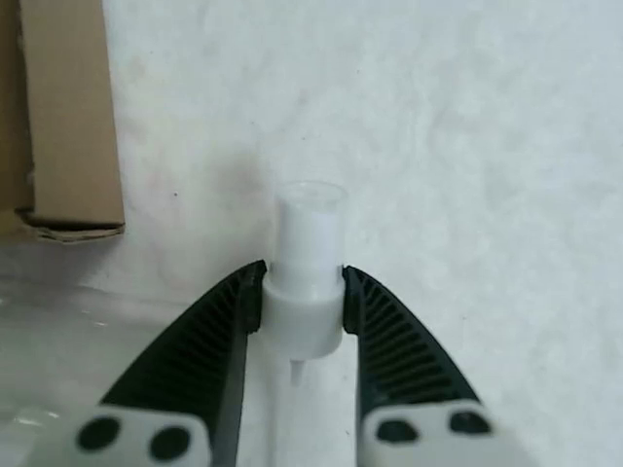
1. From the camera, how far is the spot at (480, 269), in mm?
It's 149mm away.
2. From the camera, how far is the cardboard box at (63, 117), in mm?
It's 119mm away.
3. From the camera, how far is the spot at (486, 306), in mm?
It's 148mm away.
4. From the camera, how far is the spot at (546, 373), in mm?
It's 147mm away.
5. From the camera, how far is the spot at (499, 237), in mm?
It's 151mm away.
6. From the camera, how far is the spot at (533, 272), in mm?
It's 151mm away.
